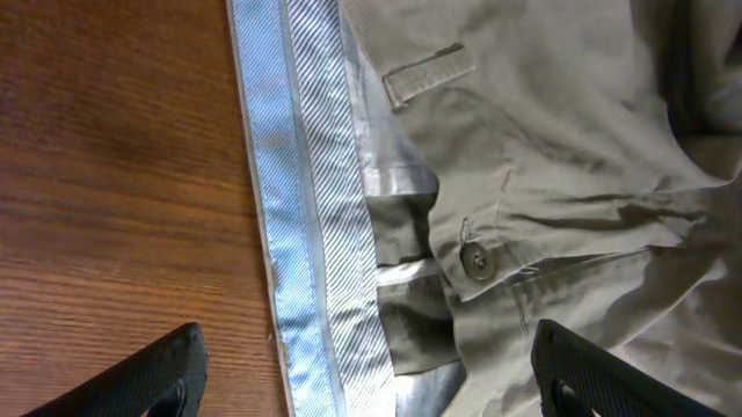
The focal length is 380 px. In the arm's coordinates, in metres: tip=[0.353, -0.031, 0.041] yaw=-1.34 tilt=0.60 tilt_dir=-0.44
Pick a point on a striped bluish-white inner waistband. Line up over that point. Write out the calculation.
Striped bluish-white inner waistband: at (295, 232)
Where the gripper would land: (316, 297)
Offset right in the picture ≈ -0.009 m
Offset up in the picture ≈ 0.025 m
Picture right, in the arm's axes = (cos(yaw), sin(yaw)) = (cos(-1.34), sin(-1.34)) = (0.229, -0.973)
Picture up, in the arm's axes = (-sin(yaw), cos(yaw)) = (0.973, 0.229)
Move = offset right × picture right + offset up × picture up = -0.009 × (0.229, -0.973) + 0.025 × (0.973, 0.229) = (0.022, 0.014) m
Goal = tip + move = (0.353, -0.031) + (0.022, 0.014) = (0.375, -0.017) m
Distance to move = √(0.022² + 0.014²) = 0.026 m
Lined up before moving (within 0.02 m)? 0.026 ≥ 0.02, so no
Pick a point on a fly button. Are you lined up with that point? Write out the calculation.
Fly button: at (475, 261)
Where the gripper would land: (316, 297)
Offset right in the picture ≈ 0.067 m
Offset up in the picture ≈ 0.012 m
Picture right, in the arm's axes = (cos(yaw), sin(yaw)) = (cos(-1.34), sin(-1.34)) = (0.229, -0.973)
Picture up, in the arm's axes = (-sin(yaw), cos(yaw)) = (0.973, 0.229)
Move = offset right × picture right + offset up × picture up = 0.067 × (0.229, -0.973) + 0.012 × (0.973, 0.229) = (0.027, -0.062) m
Goal = tip + move = (0.353, -0.031) + (0.027, -0.062) = (0.380, -0.093) m
Distance to move = √(0.027² + (-0.062)²) = 0.068 m
Lined up (within 0.02 m)? 0.068 ≥ 0.02, so no
